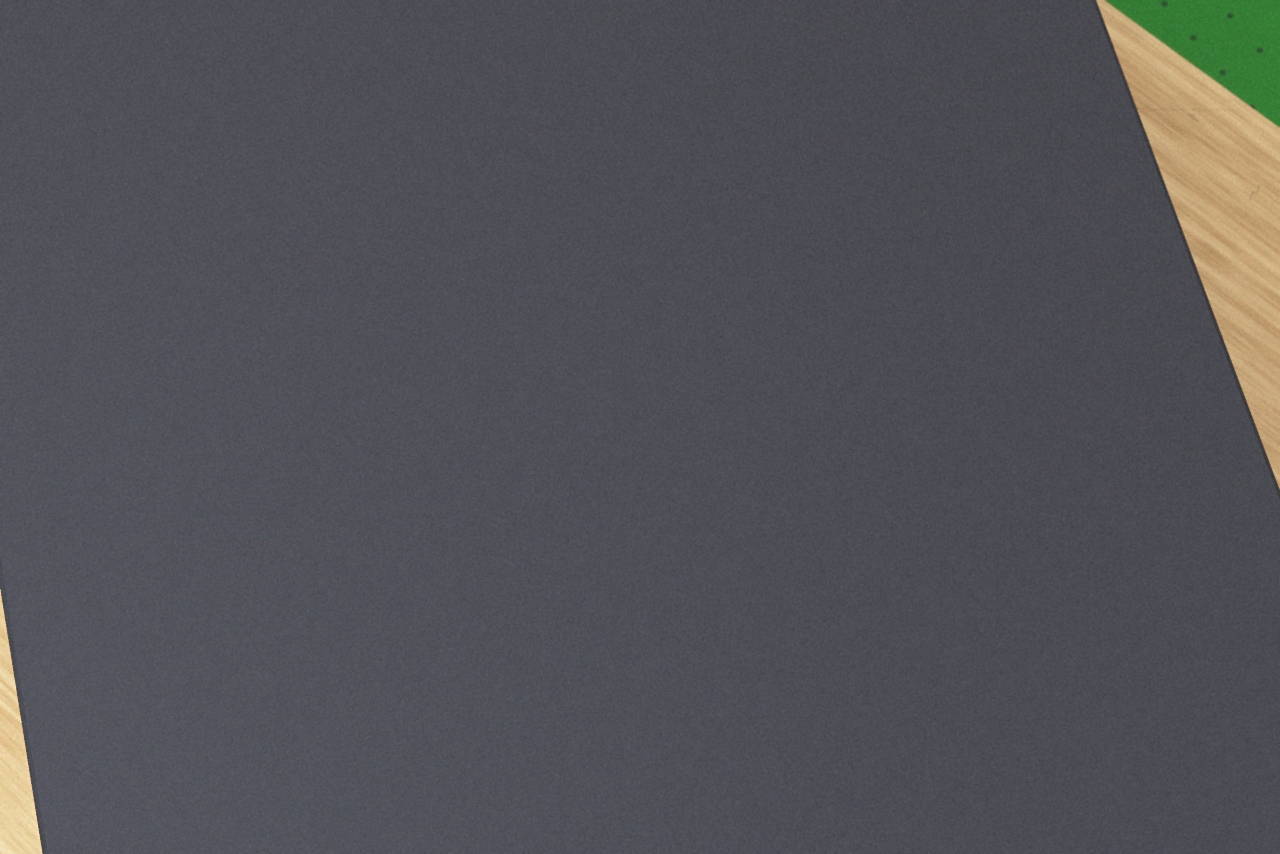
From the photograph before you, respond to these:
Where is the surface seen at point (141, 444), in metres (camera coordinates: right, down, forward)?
(-0.064, 0.002, 0.295)

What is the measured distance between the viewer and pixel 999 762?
0.923 ft

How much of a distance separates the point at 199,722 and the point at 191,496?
0.03m

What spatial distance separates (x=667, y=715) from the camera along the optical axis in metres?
0.28

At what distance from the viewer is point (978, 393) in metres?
0.30

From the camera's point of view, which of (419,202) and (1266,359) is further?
(1266,359)

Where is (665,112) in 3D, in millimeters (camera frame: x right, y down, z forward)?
(3, -43, 313)

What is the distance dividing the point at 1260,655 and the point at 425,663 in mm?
103

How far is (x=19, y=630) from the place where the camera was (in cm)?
28.6

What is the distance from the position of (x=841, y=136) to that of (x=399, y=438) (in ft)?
0.24

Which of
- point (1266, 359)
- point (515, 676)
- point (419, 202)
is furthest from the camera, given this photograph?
point (1266, 359)

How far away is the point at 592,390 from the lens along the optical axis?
299 millimetres

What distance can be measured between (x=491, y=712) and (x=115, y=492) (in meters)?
0.06

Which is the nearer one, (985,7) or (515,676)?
(515,676)

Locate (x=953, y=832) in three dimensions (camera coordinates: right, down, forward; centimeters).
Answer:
(3.8, 4.9, 27.8)

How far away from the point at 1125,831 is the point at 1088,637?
24 millimetres

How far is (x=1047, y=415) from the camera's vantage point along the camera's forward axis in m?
0.30

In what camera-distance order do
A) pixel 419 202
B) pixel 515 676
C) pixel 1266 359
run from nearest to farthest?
pixel 515 676 < pixel 419 202 < pixel 1266 359

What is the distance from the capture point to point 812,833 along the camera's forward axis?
278 millimetres

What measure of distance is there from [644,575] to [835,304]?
0.04m

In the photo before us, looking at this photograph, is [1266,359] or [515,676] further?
[1266,359]

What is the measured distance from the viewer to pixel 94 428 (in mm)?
296

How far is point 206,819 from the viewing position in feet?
0.91
